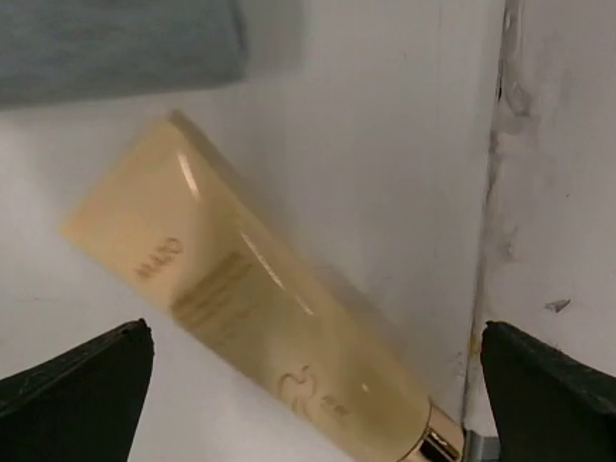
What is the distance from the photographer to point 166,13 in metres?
0.13

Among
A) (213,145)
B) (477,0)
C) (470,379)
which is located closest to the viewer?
(477,0)

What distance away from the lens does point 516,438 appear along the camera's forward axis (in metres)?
0.12

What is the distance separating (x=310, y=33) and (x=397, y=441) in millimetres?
117

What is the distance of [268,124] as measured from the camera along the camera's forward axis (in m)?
0.14

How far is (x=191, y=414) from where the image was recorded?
0.688 ft

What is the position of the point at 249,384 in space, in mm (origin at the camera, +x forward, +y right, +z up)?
(199, -21, -56)

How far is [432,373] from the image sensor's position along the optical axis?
0.19 m

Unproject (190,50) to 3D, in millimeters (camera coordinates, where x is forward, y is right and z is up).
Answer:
(134, -27, 42)

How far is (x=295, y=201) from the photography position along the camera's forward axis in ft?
0.51

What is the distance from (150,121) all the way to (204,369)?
0.09m

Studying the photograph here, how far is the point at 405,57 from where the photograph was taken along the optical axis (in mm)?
133

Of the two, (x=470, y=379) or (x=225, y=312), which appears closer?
(x=225, y=312)

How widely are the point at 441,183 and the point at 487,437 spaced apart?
11.6 cm

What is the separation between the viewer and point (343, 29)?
131mm

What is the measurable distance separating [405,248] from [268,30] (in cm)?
7.1

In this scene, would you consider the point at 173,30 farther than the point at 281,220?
No

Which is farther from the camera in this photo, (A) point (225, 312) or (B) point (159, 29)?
(A) point (225, 312)

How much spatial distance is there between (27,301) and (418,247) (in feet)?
0.41

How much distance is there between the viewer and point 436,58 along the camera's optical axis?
0.436 ft

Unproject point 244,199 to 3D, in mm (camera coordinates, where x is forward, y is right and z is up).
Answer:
(156, -17, 9)

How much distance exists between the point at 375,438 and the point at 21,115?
132mm

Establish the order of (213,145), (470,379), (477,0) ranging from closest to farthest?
(477,0), (213,145), (470,379)
